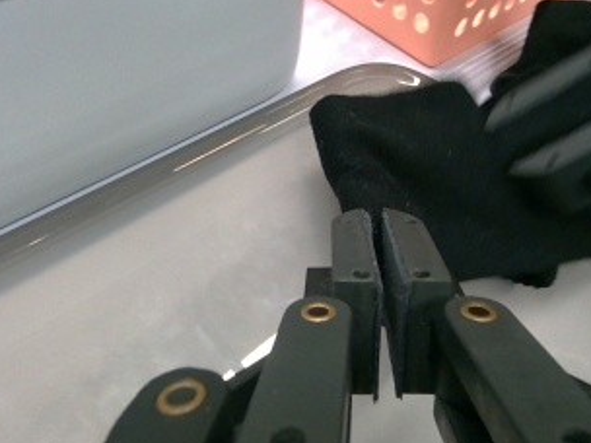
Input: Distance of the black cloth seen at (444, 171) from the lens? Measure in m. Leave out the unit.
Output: 0.126
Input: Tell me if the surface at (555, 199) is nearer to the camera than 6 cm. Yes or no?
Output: No.
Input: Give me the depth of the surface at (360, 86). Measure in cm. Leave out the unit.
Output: 20.5
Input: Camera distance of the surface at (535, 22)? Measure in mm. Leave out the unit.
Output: 211
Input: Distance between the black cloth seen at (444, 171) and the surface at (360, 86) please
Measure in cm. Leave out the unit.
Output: 9.5
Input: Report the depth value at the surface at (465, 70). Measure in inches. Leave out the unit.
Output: 8.7
